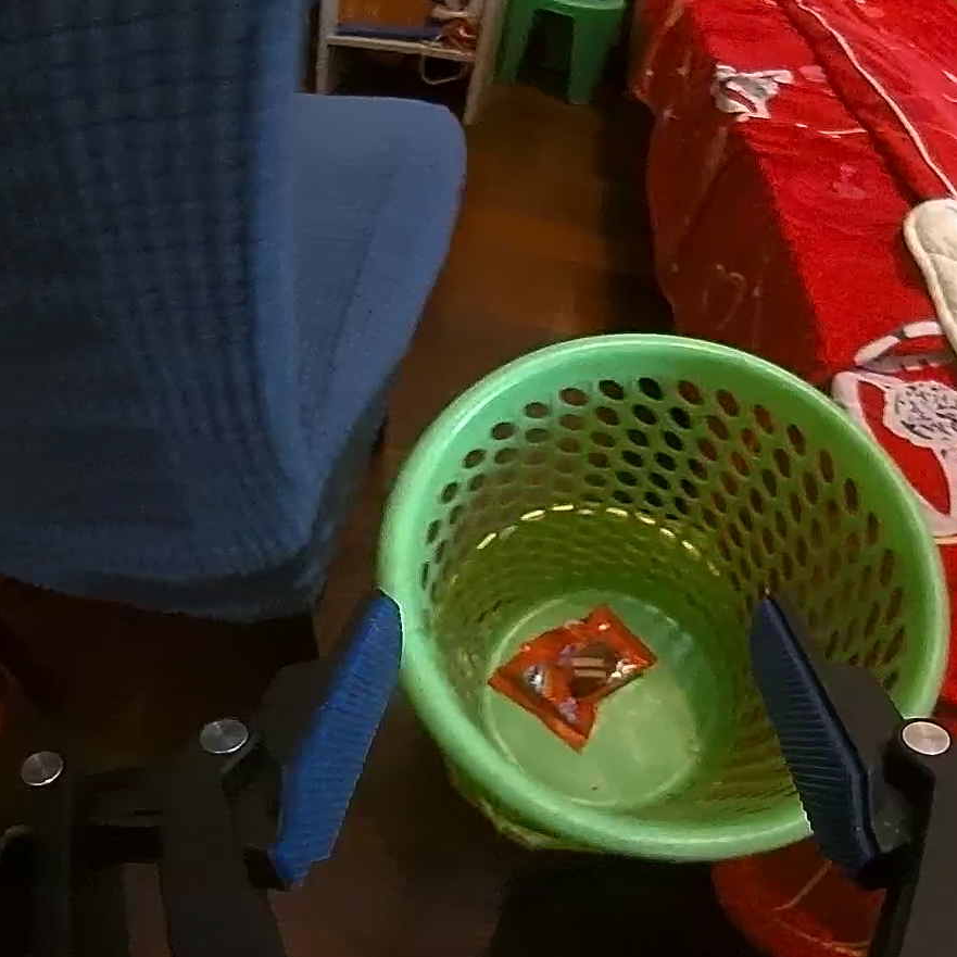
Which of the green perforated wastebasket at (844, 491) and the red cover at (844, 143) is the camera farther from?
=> red cover
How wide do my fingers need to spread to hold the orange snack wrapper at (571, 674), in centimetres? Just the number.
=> 9.4
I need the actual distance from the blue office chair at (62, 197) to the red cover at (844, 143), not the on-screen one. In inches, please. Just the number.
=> 27.1
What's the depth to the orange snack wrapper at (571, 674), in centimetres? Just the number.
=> 46.6
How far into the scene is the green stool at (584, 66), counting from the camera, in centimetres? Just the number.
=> 144.5
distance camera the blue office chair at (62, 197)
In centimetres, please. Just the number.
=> 9.7
